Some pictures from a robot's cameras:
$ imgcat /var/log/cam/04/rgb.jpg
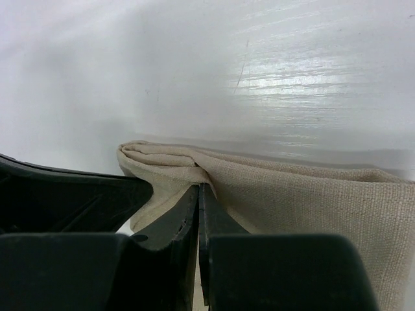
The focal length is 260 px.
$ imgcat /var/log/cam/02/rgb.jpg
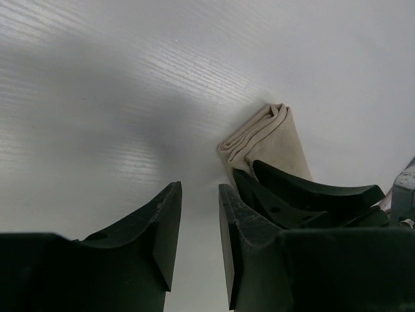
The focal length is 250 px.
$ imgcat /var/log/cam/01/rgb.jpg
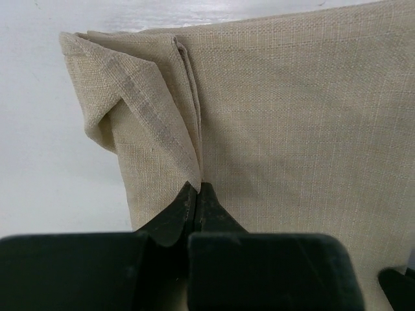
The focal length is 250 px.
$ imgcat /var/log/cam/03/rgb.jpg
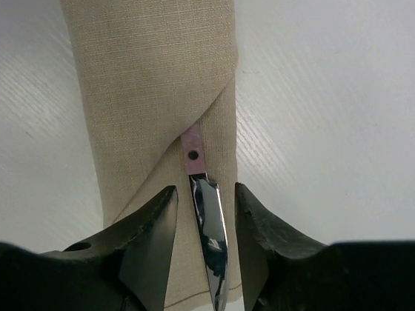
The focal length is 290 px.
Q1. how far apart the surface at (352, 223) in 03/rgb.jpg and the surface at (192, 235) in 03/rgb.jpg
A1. The distance is about 14.1 cm.

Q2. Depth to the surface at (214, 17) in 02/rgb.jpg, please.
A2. About 20.9 cm.

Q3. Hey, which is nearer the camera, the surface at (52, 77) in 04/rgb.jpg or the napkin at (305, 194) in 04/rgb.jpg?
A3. It's the napkin at (305, 194) in 04/rgb.jpg.

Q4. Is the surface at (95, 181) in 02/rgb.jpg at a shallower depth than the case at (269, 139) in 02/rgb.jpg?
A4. yes

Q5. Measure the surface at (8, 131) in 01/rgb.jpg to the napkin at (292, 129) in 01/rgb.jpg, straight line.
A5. Around 20.2 cm, point to point.

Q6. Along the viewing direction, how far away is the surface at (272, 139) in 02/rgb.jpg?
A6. 25.8 cm.

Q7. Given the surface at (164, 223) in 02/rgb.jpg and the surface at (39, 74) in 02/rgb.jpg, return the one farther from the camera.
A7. My answer is the surface at (39, 74) in 02/rgb.jpg.

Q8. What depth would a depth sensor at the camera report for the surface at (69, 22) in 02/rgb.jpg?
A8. That's 16.4 cm.

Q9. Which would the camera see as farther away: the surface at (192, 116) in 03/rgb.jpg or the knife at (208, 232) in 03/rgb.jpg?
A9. The knife at (208, 232) in 03/rgb.jpg lies farther out.

